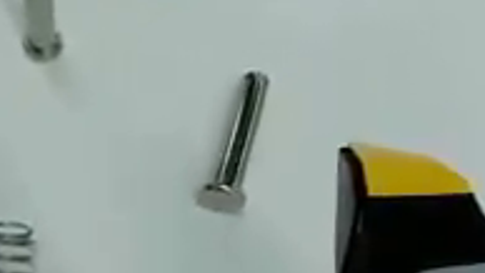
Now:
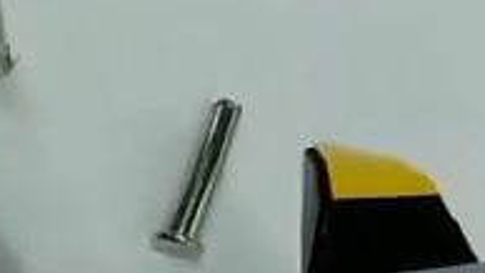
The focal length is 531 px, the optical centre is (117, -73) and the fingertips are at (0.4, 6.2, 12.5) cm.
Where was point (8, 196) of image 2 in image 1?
[58, 163]
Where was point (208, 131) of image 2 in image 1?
[240, 98]
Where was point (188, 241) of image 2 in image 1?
[232, 191]
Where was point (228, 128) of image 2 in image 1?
[258, 96]
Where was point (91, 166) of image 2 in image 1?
[135, 133]
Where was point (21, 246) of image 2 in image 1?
[73, 207]
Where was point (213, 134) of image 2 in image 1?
[245, 100]
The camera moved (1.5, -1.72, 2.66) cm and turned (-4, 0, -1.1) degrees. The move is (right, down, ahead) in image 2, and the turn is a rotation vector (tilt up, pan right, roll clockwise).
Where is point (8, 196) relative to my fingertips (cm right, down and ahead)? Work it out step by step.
Match in image 1: (58, 163)
Lens distortion: too large to triangulate
Estimated depth ≈ 16.0 cm
Right of the camera ≈ -3.7 cm
Down from the camera ≈ 9.1 cm
From the fingertips = (right, down, depth) - fingertips = (-3.7, 9.1, 16.0) - (0.4, 6.2, 12.5) = (-4.1, 2.9, 3.5) cm
Between the fingers? no
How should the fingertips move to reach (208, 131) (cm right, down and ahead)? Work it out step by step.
Match in image 1: (240, 98)
Lens distortion: large, but it has little effect on this depth
With the camera's turn undone = (240, 98) rotated by (4, 0, 1.1) degrees = (235, 60)
Shift in y = 60 - 131 = -71 px
Pixels from centre = 60 - (-73) = 133 px
Depth = (focal length · move down - pixels from centre · move ahead) / shift = (531 · (-1.72) - 133 · 2.66) / (-71) = (-913.32 - 353.78) / (-71) = -1267.1 / (-71) = 17.8 cm
Right of the camera ≈ 3.3 cm
Down from the camera ≈ 7.3 cm
From the fingertips = (right, down, depth) - fingertips = (3.3, 7.3, 17.8) - (0.4, 6.2, 12.5) = (2.9, 1.1, 5.3) cm
Between the fingers? no
